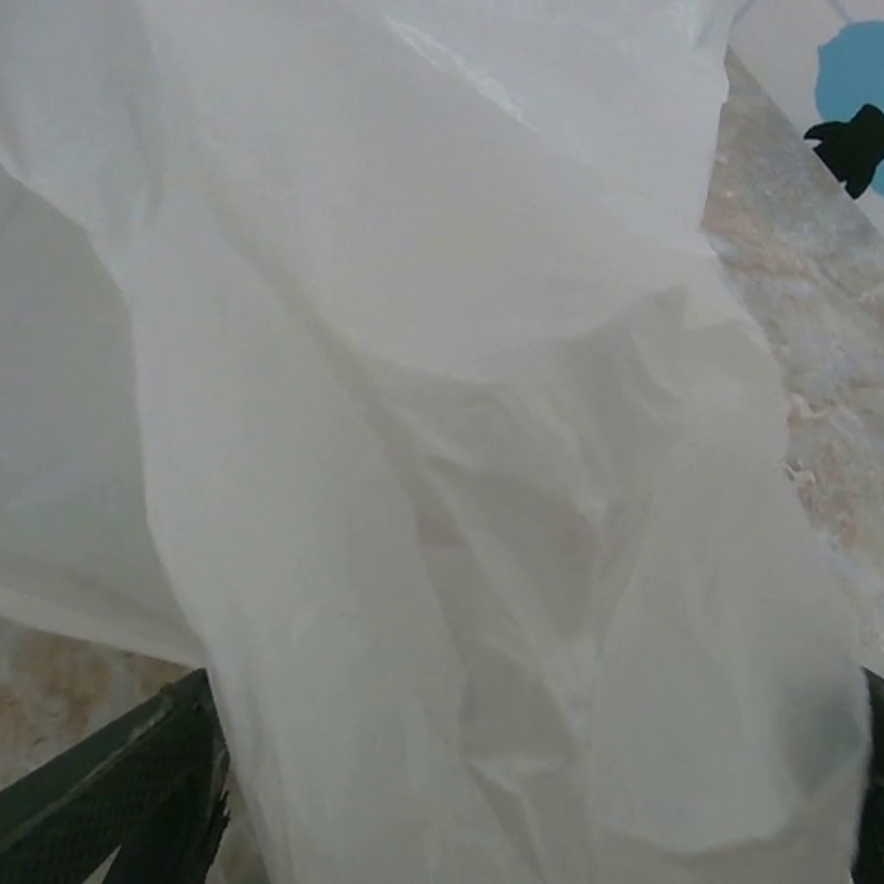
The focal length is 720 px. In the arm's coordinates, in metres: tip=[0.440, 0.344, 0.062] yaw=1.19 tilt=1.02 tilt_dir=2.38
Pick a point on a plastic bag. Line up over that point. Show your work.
Plastic bag: pixel (435, 477)
Where the gripper would land: (396, 732)
Error right in the image: about 0.004 m
Error up in the image: about 0.051 m
Image right, in the arm's axes = (cos(yaw), sin(yaw)) = (cos(1.19), sin(1.19)) = (0.372, 0.928)
Image up, in the arm's axes = (-sin(yaw), cos(yaw)) = (-0.928, 0.372)
Move = error right * image right + error up * image up = 0.004 * (0.372, 0.928) + 0.051 * (-0.928, 0.372) = (-0.046, 0.023) m
New position = tip + move = (0.440, 0.344) + (-0.046, 0.023) = (0.394, 0.367) m
Length of the move = sqrt((-0.046)^2 + 0.023^2) = 0.051 m
Lined up before the move (within 0.02 m)? 0.051 >= 0.02, so no
